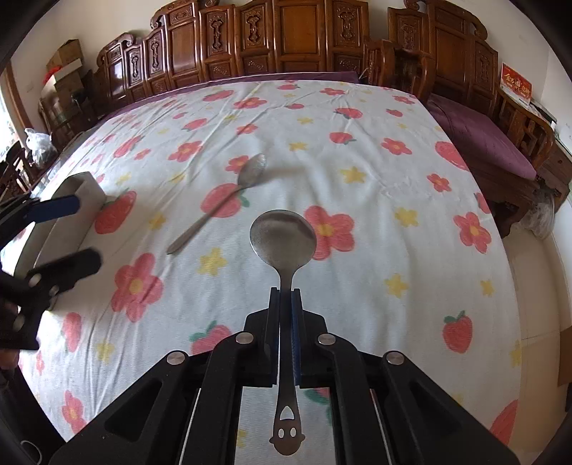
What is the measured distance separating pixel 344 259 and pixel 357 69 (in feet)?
3.711

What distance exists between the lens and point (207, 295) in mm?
162

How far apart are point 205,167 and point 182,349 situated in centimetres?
21.1

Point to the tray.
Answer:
[87,209]

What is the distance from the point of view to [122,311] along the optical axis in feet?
0.511

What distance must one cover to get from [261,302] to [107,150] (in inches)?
20.98

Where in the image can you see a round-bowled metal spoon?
[283,240]

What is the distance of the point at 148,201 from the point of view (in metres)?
0.234

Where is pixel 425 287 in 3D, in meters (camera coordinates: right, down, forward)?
(0.114, 0.037, 0.150)

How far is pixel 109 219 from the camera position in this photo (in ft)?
0.740

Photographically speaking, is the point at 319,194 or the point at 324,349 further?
the point at 319,194

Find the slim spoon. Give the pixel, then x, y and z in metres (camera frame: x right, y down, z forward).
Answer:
(221, 204), at (-0.064, -0.037, 0.215)

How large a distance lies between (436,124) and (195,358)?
1.617ft

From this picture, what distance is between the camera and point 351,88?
407 mm

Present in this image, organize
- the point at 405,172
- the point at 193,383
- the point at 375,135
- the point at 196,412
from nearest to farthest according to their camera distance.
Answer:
the point at 196,412
the point at 193,383
the point at 405,172
the point at 375,135

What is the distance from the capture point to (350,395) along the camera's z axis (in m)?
0.051

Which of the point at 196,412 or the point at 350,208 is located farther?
the point at 350,208

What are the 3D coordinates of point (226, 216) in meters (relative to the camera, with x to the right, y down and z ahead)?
(-0.056, -0.024, 0.206)

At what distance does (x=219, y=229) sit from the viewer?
0.197 meters

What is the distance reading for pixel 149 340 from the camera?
14.1 centimetres
